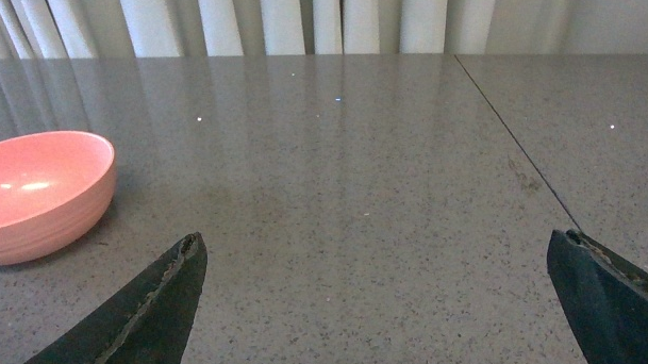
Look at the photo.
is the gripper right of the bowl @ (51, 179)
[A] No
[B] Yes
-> B
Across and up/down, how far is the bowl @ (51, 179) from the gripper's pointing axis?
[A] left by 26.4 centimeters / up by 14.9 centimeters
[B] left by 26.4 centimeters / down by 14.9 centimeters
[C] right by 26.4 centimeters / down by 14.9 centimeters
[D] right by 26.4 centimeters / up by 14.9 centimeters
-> B
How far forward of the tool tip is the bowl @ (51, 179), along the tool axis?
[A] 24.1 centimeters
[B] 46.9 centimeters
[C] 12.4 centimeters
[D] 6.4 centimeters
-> A
